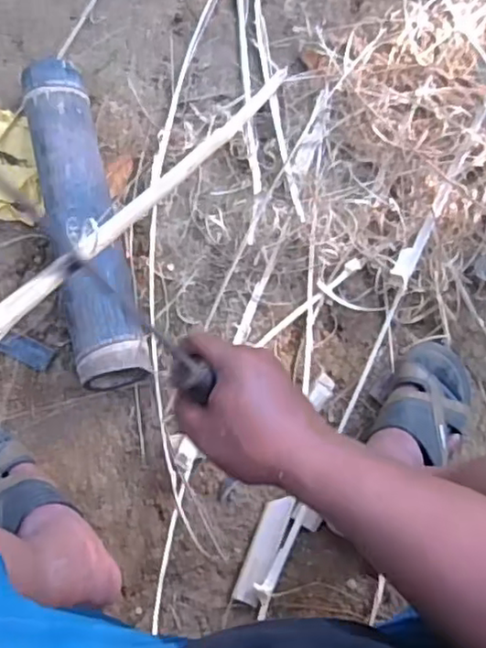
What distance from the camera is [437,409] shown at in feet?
2.600

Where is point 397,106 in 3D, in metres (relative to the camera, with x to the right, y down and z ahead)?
(0.236, -0.330, 0.955)

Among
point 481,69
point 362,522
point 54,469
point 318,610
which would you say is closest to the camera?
point 362,522

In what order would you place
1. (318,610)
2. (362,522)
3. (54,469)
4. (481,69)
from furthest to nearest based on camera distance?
1. (481,69)
2. (54,469)
3. (318,610)
4. (362,522)

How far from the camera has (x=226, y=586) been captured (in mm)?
798

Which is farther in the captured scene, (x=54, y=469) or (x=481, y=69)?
(x=481, y=69)

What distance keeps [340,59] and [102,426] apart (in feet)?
2.185

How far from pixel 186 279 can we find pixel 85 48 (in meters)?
0.435

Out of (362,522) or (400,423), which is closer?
(362,522)

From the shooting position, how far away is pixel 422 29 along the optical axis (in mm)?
999

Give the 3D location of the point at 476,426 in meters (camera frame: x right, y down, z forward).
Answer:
(0.308, 0.135, 0.826)

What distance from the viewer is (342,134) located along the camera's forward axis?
3.119 ft

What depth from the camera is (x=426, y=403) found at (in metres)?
0.794

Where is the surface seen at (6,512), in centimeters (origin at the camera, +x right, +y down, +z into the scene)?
(-28.7, 22.9, 79.1)

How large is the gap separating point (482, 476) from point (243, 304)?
435 millimetres

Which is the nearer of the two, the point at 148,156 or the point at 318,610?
the point at 318,610

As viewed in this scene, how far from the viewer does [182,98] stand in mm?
1007

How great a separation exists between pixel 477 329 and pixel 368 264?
0.173 m

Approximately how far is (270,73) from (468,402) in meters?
0.581

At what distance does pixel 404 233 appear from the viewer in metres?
0.885

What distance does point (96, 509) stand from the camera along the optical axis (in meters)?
0.838

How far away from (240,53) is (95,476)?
677 mm

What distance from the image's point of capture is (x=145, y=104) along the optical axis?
99.3 cm
